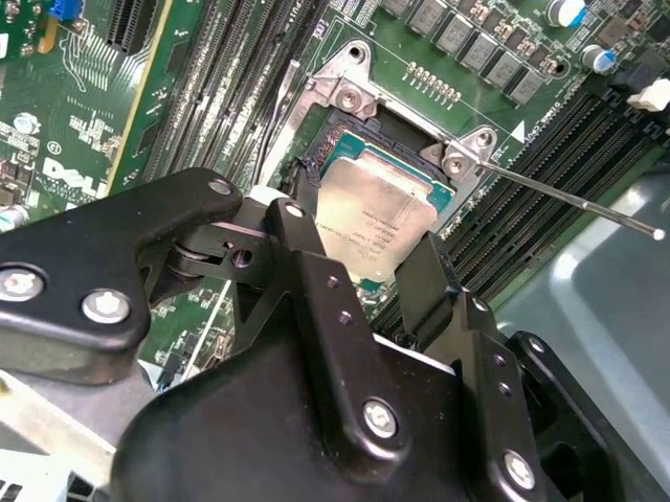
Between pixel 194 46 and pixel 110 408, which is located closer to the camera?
pixel 110 408

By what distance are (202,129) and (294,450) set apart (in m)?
0.124

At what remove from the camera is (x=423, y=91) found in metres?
0.144

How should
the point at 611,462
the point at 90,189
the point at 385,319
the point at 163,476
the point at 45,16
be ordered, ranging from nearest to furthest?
the point at 163,476 → the point at 611,462 → the point at 45,16 → the point at 90,189 → the point at 385,319

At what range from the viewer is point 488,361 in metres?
0.093

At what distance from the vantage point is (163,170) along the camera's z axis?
159 millimetres

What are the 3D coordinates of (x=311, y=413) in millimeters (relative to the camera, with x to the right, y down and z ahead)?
(-4, 27, 67)

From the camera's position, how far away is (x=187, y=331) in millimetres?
213

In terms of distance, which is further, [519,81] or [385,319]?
[385,319]

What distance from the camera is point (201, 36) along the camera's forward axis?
5.29 inches

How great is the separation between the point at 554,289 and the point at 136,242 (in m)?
0.168

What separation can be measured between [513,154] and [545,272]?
0.060 metres

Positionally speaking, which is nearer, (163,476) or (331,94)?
(163,476)

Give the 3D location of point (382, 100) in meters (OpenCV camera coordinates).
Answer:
(0.017, -0.050, 0.142)

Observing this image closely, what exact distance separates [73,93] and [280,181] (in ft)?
0.261

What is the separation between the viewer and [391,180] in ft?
0.473

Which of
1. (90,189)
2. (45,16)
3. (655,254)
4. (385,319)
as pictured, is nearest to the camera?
(45,16)

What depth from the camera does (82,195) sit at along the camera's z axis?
0.170m

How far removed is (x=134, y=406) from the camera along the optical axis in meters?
0.062

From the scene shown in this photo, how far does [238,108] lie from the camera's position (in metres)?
0.147

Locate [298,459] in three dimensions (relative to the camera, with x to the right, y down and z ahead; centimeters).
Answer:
(-0.5, 3.0, 5.9)

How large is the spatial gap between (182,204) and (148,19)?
0.259ft

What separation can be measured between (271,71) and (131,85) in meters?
0.051
